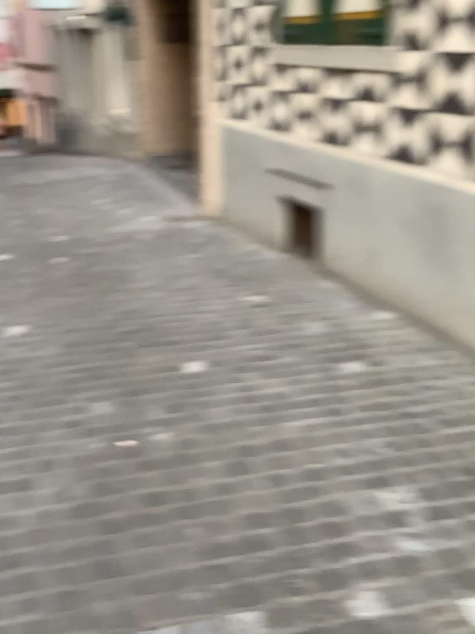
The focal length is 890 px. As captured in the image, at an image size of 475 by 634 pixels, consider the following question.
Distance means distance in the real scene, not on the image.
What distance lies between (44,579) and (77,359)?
64.8 inches

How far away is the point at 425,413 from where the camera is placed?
333cm

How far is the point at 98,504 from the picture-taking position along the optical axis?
2759mm

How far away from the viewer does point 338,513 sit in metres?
2.68

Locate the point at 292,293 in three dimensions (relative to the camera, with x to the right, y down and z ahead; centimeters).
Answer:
(30, -13, 490)

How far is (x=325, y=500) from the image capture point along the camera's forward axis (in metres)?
2.74

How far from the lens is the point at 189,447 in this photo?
312 centimetres

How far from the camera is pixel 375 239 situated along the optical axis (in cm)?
474

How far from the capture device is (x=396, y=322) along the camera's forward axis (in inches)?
174

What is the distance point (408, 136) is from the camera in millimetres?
4255

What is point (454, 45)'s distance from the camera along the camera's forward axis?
3.77 m

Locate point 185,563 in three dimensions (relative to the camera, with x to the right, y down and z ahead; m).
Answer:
(-0.14, 0.66, 2.46)

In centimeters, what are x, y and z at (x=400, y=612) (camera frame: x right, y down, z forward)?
(40, 71, 224)
